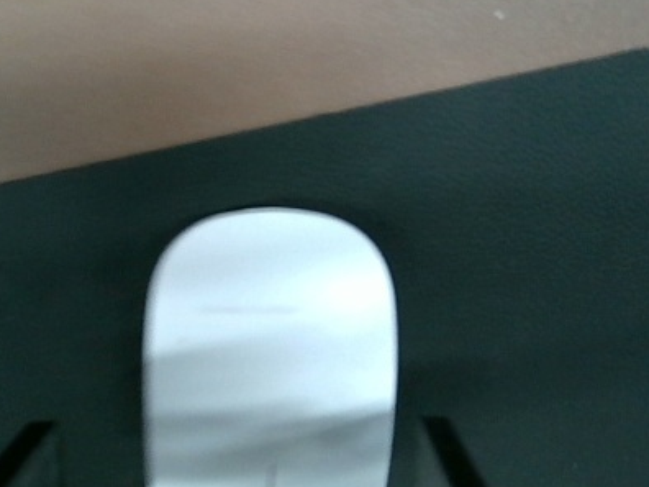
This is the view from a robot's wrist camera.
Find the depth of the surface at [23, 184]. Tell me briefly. Looking through the camera, the surface at [23, 184] is about 14.5 centimeters away.
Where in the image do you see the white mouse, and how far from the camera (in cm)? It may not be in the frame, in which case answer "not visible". [267, 384], 15.1 centimeters
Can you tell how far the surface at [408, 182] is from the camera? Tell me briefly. The surface at [408, 182] sits 15.9 centimeters from the camera.
